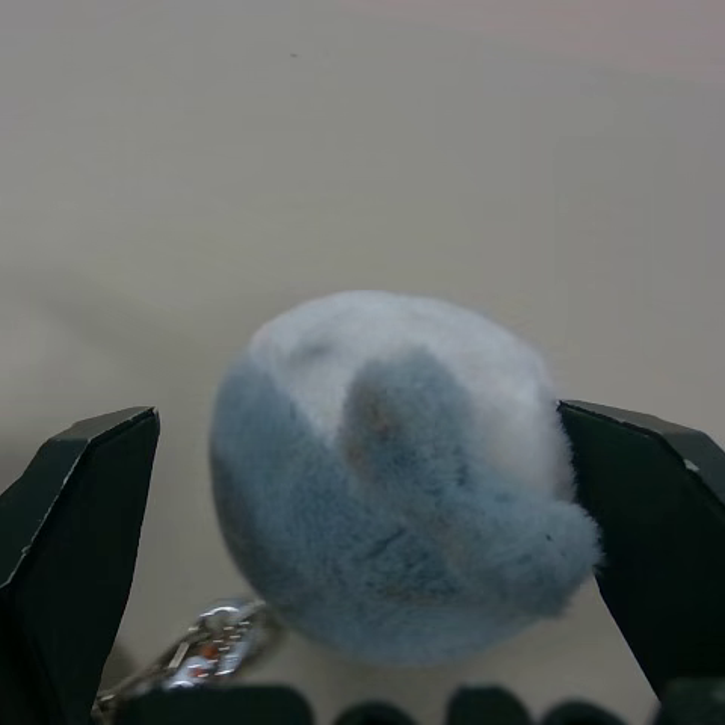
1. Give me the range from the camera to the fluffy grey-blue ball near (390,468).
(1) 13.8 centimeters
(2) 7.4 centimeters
2
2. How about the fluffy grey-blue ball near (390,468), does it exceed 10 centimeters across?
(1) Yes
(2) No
2
